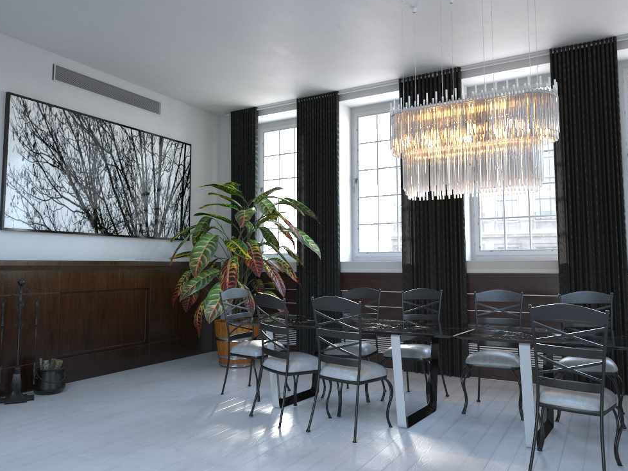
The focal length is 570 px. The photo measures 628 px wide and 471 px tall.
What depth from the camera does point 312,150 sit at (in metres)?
7.10

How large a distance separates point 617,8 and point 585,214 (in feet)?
6.07

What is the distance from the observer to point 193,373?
624 centimetres

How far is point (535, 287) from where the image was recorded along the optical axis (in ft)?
18.6

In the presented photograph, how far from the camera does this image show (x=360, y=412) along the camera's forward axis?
4584 millimetres

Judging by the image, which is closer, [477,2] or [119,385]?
[477,2]

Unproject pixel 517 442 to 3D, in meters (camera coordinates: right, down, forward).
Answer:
(1.35, 1.36, 3.79)

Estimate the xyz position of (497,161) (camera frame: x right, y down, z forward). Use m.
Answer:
(1.38, -0.56, 4.24)

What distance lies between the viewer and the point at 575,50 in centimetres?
544

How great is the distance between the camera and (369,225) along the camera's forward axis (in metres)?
7.13

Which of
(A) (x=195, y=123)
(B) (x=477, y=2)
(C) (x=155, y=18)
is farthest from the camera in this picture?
(A) (x=195, y=123)

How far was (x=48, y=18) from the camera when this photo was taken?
16.1 ft

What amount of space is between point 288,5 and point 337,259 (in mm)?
3148

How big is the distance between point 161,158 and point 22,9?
2.54m

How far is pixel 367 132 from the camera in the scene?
7.19 meters

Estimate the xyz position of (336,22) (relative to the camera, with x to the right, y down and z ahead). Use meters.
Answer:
(0.20, -1.89, 4.95)

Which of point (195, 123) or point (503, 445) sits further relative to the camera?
point (195, 123)

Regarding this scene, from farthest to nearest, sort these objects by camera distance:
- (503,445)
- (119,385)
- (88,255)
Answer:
(88,255) > (119,385) > (503,445)

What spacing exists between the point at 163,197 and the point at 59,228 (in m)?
1.56

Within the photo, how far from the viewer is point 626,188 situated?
554 cm

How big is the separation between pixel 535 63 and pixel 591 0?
1.20 metres

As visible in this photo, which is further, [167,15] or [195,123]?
[195,123]

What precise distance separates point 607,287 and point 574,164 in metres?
1.20
